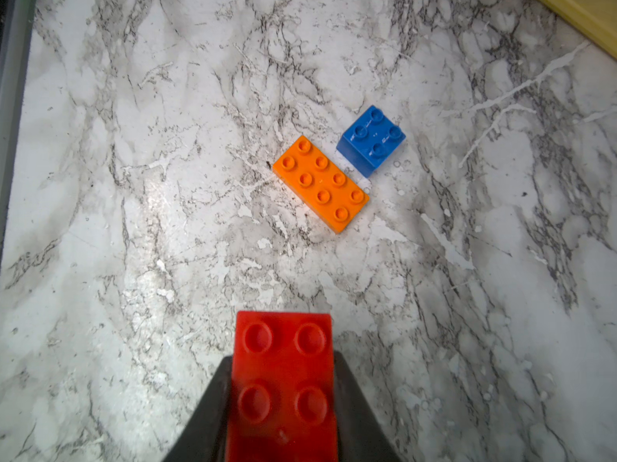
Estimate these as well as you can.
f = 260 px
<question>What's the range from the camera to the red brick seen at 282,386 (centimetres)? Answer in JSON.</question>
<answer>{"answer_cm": 7.7}</answer>
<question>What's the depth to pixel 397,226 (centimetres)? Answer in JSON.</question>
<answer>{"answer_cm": 19.3}</answer>
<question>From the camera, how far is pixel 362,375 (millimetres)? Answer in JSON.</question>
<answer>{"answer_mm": 174}</answer>
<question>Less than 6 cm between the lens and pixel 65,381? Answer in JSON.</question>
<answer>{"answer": false}</answer>
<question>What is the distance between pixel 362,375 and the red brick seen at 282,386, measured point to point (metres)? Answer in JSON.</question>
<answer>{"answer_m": 0.114}</answer>
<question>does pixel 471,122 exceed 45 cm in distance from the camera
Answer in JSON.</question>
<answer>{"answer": false}</answer>
